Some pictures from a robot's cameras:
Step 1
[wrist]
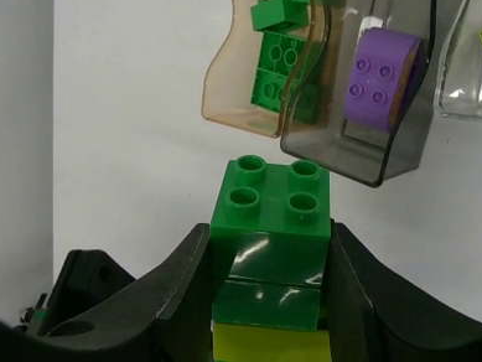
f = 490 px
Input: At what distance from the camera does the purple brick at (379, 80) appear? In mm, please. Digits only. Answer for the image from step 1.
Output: 291
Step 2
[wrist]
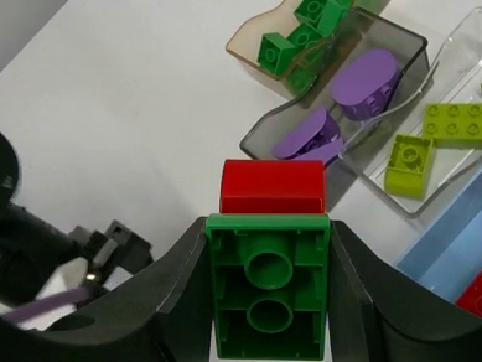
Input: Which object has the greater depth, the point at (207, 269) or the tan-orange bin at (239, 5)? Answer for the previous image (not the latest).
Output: tan-orange bin at (239, 5)
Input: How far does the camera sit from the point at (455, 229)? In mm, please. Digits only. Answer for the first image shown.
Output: 322
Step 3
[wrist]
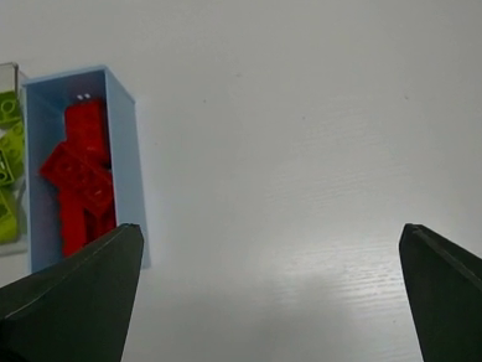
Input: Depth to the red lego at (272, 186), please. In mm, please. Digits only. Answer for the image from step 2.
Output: 147
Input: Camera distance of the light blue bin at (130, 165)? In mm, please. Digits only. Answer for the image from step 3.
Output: 441
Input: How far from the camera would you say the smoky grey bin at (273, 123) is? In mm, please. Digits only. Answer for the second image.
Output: 426
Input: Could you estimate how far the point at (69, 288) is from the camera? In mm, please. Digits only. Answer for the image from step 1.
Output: 231
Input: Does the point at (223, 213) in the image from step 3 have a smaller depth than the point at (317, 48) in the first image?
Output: no
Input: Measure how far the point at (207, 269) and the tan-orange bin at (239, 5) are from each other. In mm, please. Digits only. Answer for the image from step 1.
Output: 303
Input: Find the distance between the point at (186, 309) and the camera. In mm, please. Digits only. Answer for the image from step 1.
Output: 92
